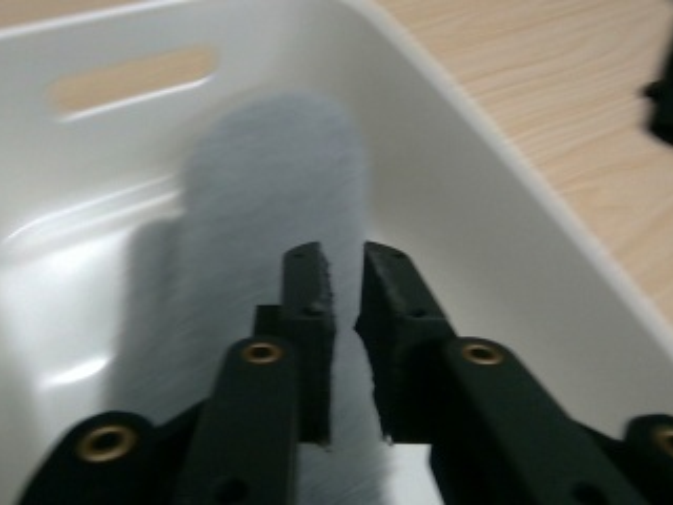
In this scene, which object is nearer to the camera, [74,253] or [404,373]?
[404,373]

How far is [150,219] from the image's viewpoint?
0.23 m

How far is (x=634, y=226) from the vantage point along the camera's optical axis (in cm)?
30.3

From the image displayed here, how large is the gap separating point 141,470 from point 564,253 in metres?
0.17

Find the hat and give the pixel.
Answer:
(278, 211)

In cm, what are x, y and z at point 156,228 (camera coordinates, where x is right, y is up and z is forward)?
(-9.4, 1.3, 23.1)

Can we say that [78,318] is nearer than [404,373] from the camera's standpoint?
No

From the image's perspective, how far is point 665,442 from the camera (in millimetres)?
61

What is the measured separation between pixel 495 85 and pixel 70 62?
0.931 feet

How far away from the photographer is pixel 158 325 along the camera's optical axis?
209 millimetres

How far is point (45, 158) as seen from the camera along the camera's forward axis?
0.19 metres

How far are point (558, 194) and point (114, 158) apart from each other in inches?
10.40

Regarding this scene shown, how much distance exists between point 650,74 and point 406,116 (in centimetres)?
29.9

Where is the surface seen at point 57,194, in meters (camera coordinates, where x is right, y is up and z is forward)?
(-0.135, 0.028, 0.211)

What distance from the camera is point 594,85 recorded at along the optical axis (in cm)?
36.5

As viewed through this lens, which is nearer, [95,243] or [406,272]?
[406,272]

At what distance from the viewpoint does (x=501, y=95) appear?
0.34 meters

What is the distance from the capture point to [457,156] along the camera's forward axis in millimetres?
196
